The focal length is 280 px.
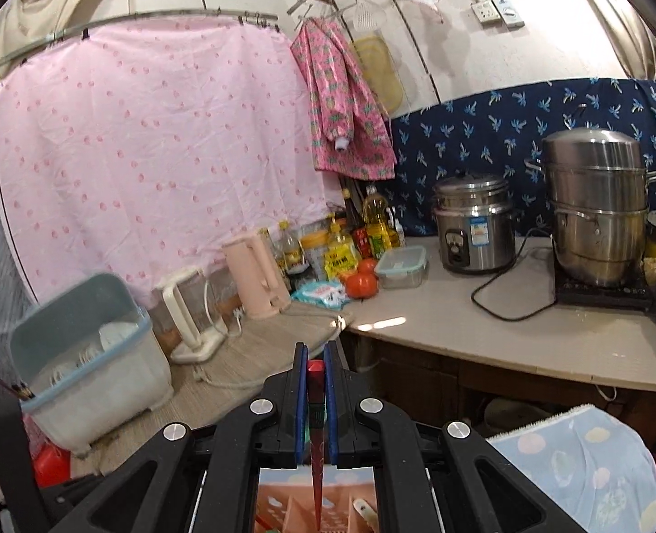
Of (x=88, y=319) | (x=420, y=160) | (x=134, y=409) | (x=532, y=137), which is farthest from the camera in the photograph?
(x=420, y=160)

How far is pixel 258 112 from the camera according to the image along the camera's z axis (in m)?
0.918

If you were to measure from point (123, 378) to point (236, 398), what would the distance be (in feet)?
0.791

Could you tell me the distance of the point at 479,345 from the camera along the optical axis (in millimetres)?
474

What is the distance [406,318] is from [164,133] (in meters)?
0.863

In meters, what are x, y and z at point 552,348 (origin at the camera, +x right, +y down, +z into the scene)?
(0.420, 0.142, 0.382)

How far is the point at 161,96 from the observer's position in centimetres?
64.6

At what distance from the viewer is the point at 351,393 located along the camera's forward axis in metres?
0.086

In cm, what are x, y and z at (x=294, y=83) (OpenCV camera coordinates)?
(-13.2, -77.3, 99.3)

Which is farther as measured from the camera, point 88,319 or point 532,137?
point 532,137

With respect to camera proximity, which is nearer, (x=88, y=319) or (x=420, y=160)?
(x=88, y=319)

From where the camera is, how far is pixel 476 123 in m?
0.755

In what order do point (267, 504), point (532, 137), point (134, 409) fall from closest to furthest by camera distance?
1. point (267, 504)
2. point (134, 409)
3. point (532, 137)

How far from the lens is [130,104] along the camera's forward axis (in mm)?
576

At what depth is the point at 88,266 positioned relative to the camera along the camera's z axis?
1.801 feet

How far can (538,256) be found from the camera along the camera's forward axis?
703 mm

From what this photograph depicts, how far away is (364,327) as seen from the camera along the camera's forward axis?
66.5 cm

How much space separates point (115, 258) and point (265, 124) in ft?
2.324

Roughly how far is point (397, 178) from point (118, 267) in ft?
3.476

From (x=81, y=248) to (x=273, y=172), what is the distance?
707 millimetres

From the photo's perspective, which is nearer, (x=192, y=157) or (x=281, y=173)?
(x=192, y=157)

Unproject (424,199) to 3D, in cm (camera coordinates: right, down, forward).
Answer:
(39.4, -27.8, 107.8)

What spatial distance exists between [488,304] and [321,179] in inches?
31.37
